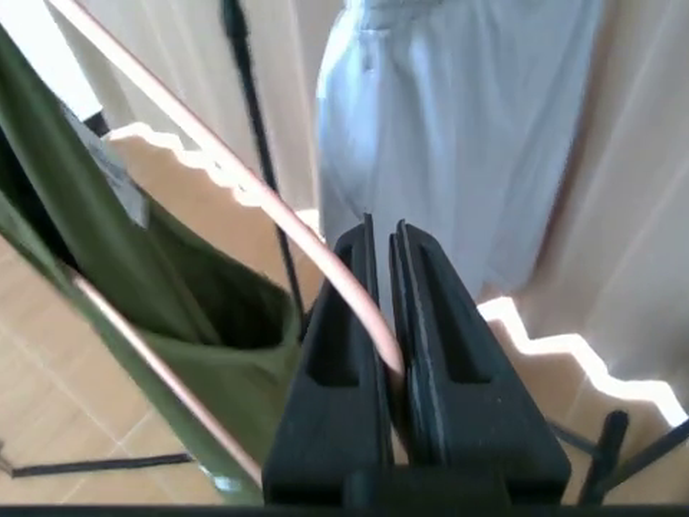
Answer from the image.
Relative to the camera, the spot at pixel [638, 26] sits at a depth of 51.1 centimetres.
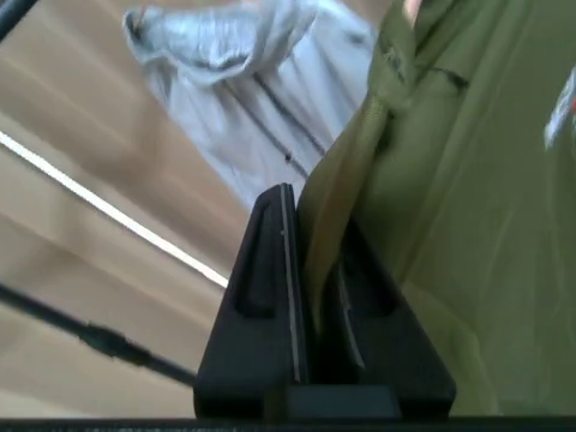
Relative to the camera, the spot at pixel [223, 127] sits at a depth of 51.4 centimetres.
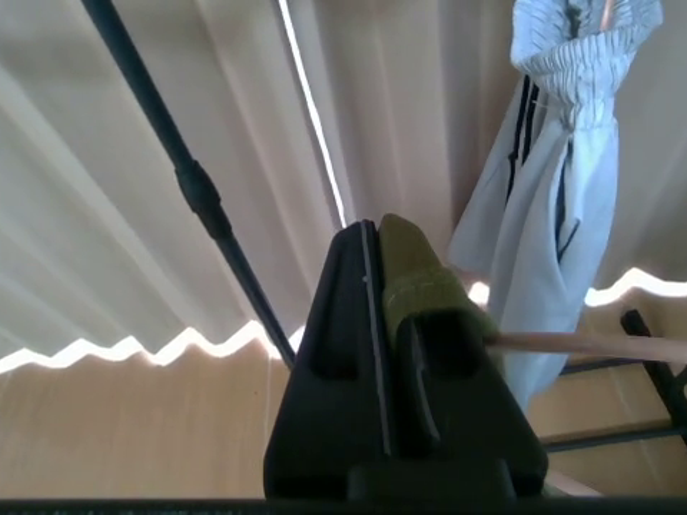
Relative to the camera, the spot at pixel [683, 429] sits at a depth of 97.7 centimetres.
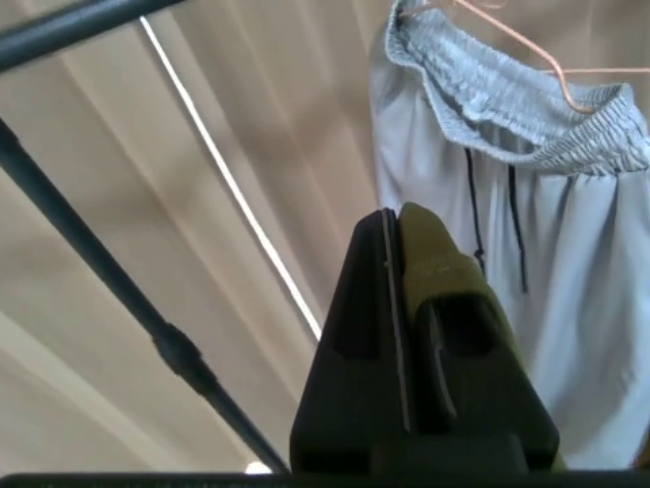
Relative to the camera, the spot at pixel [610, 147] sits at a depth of 30.1 centimetres.
